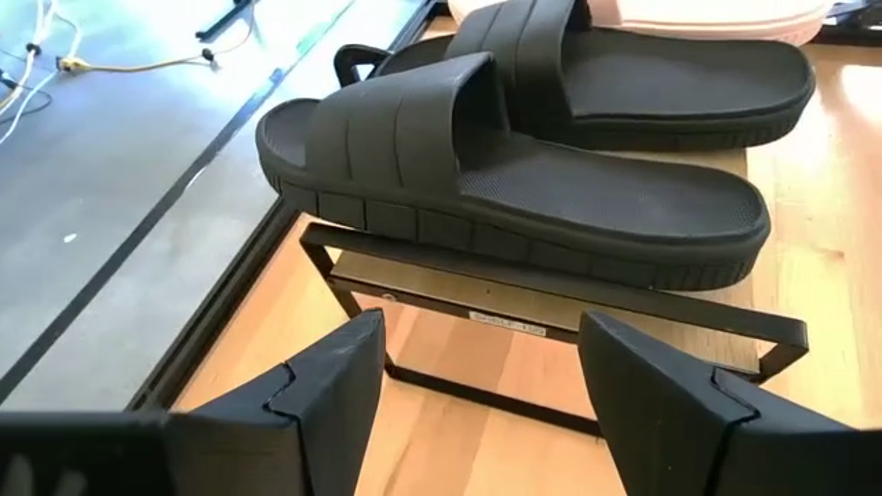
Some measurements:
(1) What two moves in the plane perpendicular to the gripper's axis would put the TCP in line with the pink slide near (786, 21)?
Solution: 0.191 meters to the right, 0.095 meters up.
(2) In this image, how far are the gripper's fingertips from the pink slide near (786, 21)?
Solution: 0.290 meters.
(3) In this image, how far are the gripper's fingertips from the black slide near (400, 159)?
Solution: 0.088 meters.
